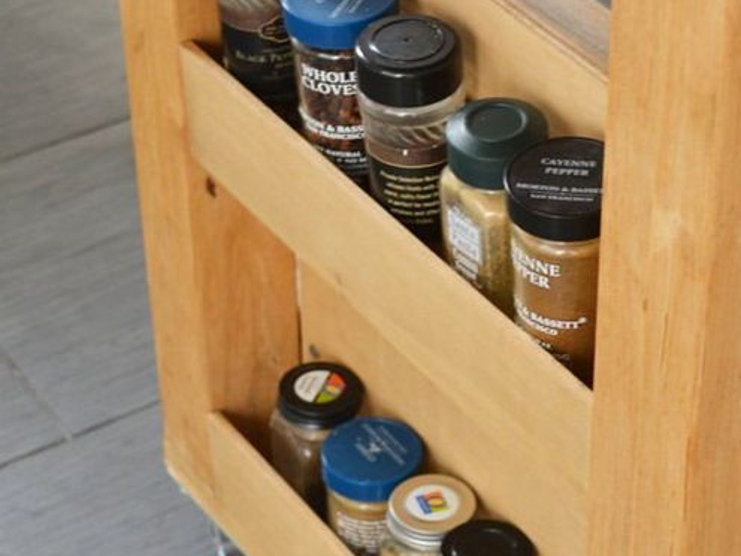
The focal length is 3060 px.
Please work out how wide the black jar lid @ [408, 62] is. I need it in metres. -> Around 0.04 meters.
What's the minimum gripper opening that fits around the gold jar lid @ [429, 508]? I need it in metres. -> Around 0.04 meters.
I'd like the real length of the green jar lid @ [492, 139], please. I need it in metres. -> Around 0.05 meters.
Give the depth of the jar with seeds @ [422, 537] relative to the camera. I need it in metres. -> Around 1.49 meters.
